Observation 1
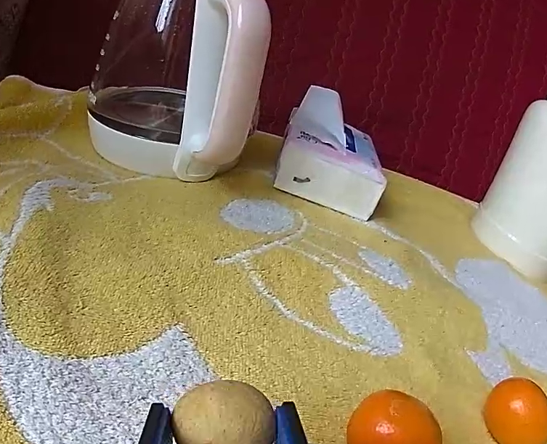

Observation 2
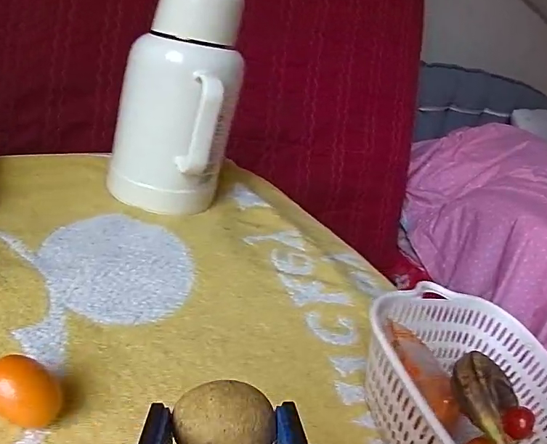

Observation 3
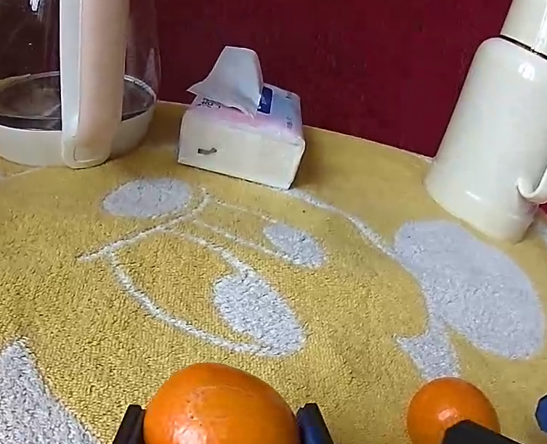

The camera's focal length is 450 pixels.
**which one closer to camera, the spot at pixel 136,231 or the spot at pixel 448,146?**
the spot at pixel 136,231

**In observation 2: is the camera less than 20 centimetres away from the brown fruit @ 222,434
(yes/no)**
yes

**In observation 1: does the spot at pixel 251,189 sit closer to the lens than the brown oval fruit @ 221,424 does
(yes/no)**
no

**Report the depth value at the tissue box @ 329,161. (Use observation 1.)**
37.7 centimetres

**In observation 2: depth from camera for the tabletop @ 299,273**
42.5 centimetres

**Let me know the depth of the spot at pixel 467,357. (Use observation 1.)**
26.4 centimetres

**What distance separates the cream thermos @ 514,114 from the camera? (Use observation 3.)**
35.7 centimetres

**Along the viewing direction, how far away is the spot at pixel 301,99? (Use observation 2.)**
109.5 centimetres

